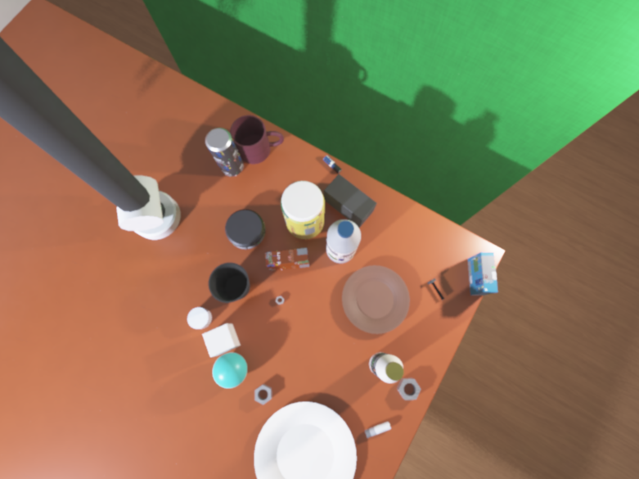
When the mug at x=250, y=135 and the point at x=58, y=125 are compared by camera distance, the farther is the mug at x=250, y=135.
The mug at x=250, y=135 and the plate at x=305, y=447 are 69.2 centimeters apart.
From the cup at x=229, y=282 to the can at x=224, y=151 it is 27.8 centimeters.
